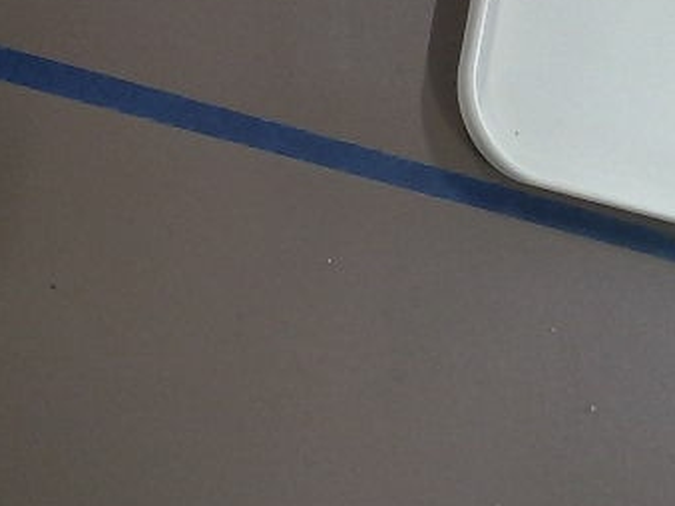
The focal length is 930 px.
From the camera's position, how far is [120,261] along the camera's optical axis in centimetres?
27.2

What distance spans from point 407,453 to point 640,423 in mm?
96

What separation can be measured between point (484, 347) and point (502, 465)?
4.1 cm

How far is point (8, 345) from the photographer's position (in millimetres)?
258

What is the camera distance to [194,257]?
282 mm

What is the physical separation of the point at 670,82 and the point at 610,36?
31 mm

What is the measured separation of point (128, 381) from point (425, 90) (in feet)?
0.45

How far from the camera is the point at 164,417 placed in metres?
0.28

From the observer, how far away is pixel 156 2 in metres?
0.28

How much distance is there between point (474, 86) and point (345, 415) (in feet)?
0.38

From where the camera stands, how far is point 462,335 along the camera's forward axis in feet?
1.06

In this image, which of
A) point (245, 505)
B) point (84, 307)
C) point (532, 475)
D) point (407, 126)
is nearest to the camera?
point (84, 307)

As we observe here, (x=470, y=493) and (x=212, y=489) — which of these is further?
(x=470, y=493)

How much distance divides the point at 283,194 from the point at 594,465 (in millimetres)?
152

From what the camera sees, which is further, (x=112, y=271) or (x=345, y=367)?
(x=345, y=367)

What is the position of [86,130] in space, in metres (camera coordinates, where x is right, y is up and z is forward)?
(-0.074, 0.036, 0.267)

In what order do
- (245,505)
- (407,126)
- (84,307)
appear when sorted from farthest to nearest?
(407,126)
(245,505)
(84,307)

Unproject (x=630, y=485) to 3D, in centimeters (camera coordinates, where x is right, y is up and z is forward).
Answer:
(10.5, -8.4, 35.2)

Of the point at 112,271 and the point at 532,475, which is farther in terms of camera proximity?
the point at 532,475

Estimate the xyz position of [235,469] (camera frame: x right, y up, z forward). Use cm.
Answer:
(-3.2, -6.7, 28.8)

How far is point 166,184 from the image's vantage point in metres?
0.28

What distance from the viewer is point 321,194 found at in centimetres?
30.0

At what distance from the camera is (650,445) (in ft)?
1.17
